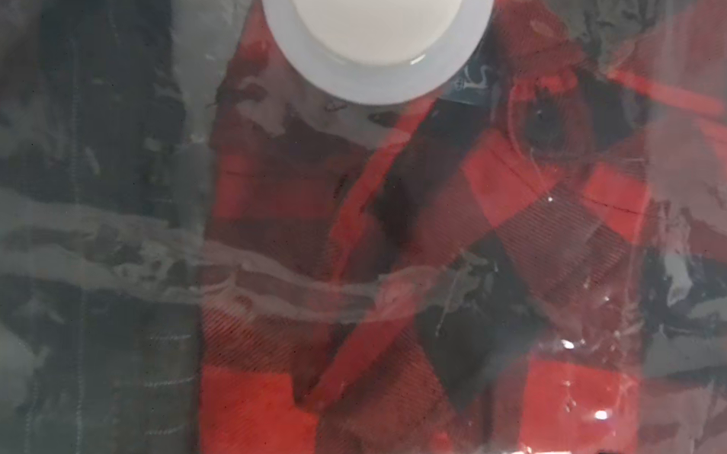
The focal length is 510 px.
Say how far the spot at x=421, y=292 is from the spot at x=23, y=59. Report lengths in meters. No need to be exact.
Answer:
approximately 0.13 meters
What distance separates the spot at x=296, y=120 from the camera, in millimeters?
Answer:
approximately 154 millimeters
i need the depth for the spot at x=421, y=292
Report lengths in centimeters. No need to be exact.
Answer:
approximately 16 centimeters
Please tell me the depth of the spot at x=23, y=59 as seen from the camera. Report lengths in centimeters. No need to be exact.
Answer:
approximately 15 centimeters
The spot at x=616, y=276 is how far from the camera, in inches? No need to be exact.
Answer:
approximately 7 inches
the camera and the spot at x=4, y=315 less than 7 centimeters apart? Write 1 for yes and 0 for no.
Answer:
0
